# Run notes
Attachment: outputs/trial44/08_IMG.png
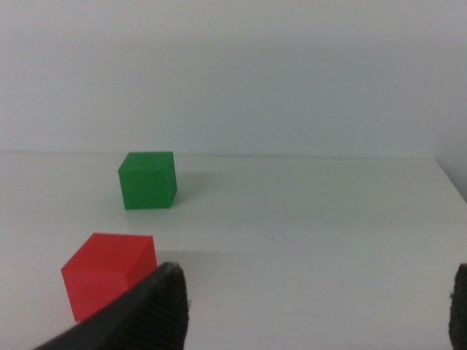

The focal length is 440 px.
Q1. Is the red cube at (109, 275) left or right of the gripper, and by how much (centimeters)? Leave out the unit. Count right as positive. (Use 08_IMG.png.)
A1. -14.9

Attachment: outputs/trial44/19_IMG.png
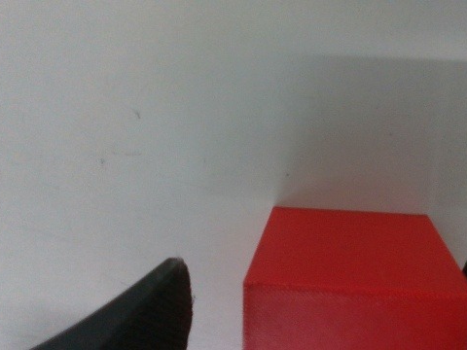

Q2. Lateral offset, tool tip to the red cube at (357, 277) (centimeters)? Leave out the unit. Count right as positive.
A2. 0.7

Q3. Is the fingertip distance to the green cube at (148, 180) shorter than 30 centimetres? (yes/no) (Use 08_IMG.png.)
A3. No

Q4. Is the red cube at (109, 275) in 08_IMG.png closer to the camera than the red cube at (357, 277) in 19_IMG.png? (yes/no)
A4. No

